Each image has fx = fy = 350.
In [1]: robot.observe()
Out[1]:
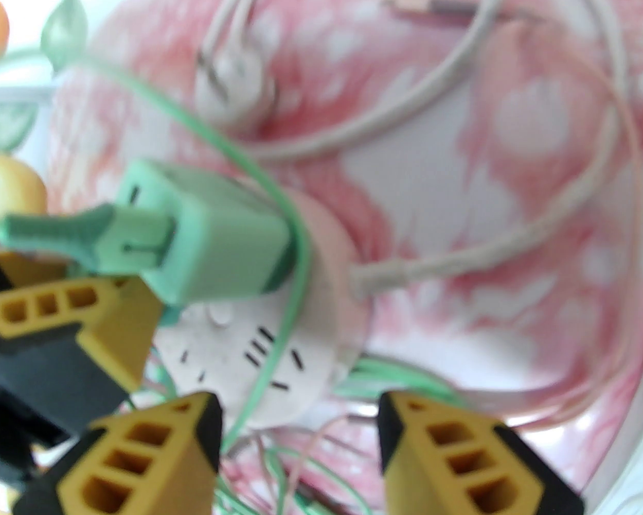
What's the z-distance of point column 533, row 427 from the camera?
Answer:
0.098 m.
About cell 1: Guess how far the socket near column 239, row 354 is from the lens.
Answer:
0.122 m.
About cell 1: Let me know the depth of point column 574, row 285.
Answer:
0.088 m.
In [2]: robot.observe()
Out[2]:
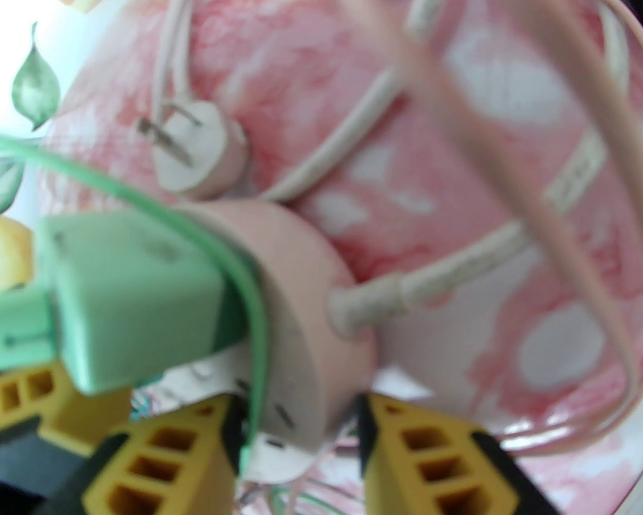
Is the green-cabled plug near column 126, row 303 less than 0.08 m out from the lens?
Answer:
Yes.
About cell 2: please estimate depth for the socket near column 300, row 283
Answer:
0.082 m.
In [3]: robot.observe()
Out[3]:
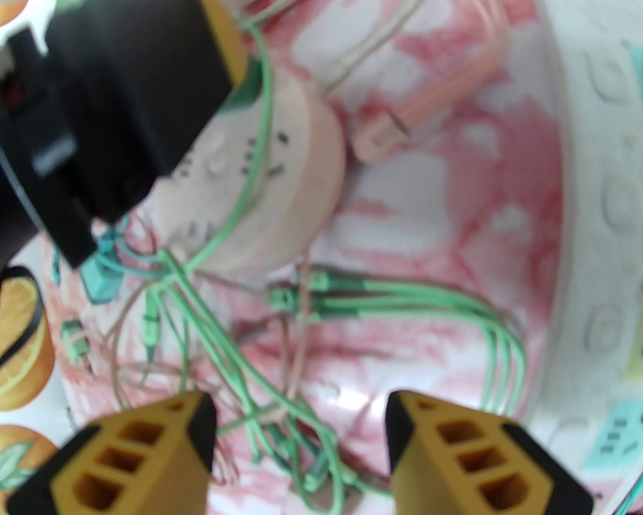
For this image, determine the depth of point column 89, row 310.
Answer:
0.325 m.
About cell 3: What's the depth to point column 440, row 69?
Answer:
0.126 m.
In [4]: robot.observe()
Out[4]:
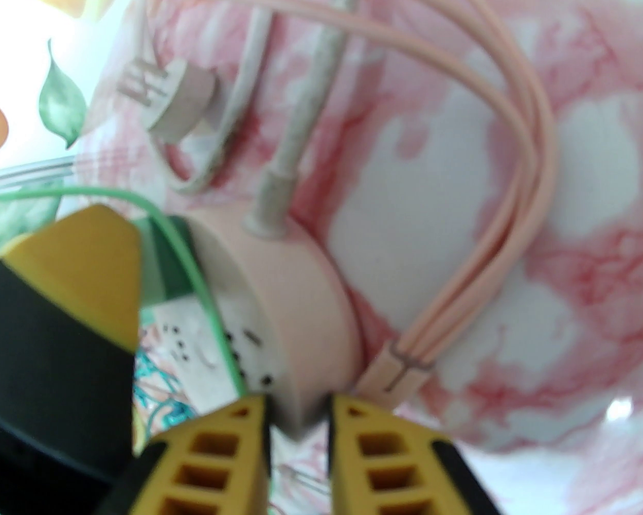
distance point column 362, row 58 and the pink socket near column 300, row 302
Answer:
0.066 m.
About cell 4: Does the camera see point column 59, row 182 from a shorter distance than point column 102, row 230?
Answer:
No.
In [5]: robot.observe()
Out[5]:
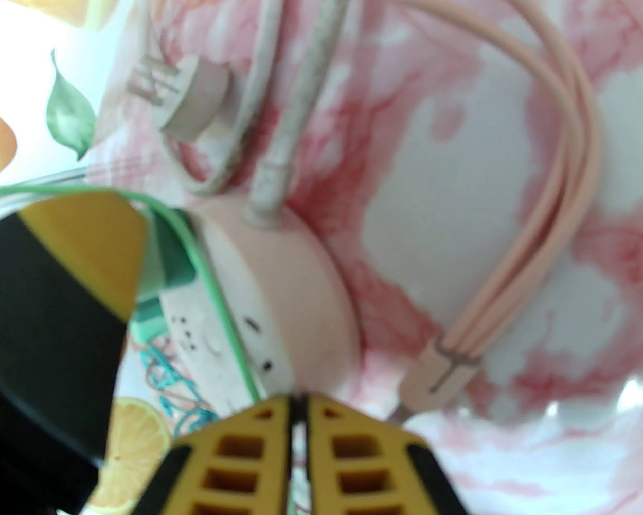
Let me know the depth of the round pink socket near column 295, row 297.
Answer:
0.092 m.
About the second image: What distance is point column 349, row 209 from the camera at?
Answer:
0.103 m.
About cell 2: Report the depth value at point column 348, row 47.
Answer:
0.091 m.
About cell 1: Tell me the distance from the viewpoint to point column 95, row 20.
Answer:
0.285 m.
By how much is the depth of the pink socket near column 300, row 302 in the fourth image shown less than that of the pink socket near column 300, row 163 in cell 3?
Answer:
0.034 m.
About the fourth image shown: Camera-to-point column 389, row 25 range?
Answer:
0.070 m.
